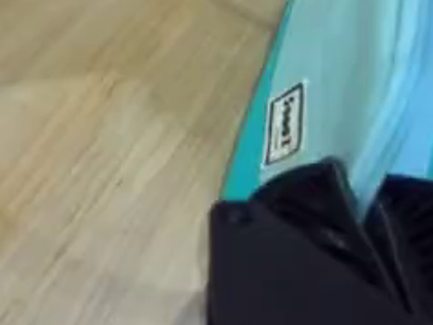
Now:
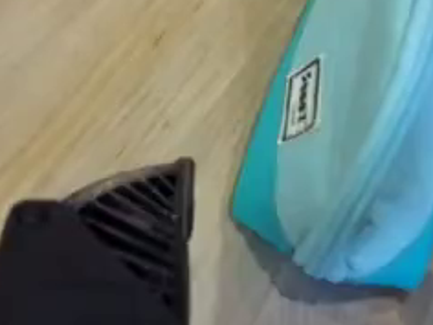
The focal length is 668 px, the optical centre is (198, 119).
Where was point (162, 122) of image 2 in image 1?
[116, 179]
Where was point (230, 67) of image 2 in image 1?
[185, 116]
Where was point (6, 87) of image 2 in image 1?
out of view
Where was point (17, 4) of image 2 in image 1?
out of view
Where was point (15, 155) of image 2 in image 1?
out of view
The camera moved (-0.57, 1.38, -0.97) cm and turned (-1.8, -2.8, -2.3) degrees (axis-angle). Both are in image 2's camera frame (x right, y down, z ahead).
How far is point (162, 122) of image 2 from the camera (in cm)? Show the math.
Same point in image 1: (116, 179)
Lens distortion: small
Corrected for the turn = (116, 179) rotated by (1.8, 2.8, 2.3) degrees = (147, 155)
Shift in y = 155 - 122 = 33 px
Pixels from centre = 155 - 119 = 36 px
Depth = (focal length * move down - pixels from centre * move ahead) / shift = (668 * 1.38 - 36 * (-0.97)) / 33 = (921.84 - (-34.92)) / 33 = 956.76 / 33 = 29.0 cm
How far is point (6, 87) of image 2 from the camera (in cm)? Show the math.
Same point in image 1: out of view, so can't triangulate
Depth ~ 28.2 cm
